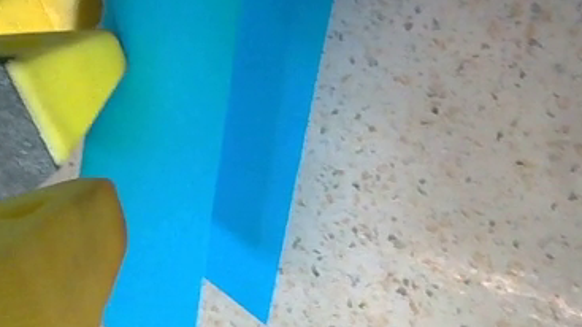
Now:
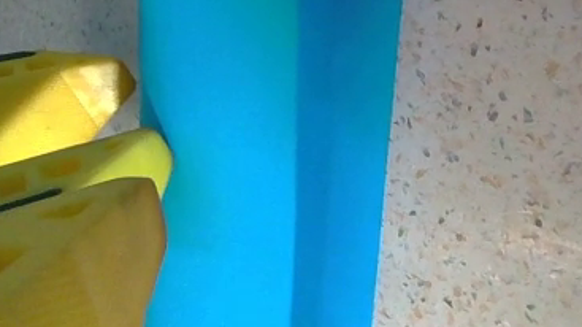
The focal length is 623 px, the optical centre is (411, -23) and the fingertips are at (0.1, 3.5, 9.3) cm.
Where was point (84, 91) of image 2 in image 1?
[52, 6]
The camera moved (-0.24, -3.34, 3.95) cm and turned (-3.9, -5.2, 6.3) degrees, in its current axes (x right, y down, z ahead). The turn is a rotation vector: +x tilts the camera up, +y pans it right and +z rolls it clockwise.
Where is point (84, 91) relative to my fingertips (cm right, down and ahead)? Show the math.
Match in image 1: (52, 6)
Lens distortion: small
With the camera's turn undone = (52, 6) rotated by (3.9, 5.2, -6.3) degrees = (127, -2)
Disparity in y = -2 - 91 = -93 px
Pixels from centre = -2 - (-23) = 21 px
Depth = (focal length * move down - pixels from centre * move ahead) / disparity = (623 * (-3.34) - 21 * 3.95) / (-93) = (-2080.82 - 82.95) / (-93) = -2163.77 / (-93) = 23.3 cm
Right of the camera = (x - centre x) * depth / focal length = (84 - 411) * 23.3 / 623 = -12.2 cm
Down from the camera = (y - centre y) * depth / focal length = (91 - (-23)) * 23.3 / 623 = 4.3 cm
From the fingertips = (right, down, depth) - fingertips = (-12.2, 4.3, 23.3) - (0.1, 3.5, 9.3) = (-12.3, 0.8, 14.0) cm
Between the fingers? no
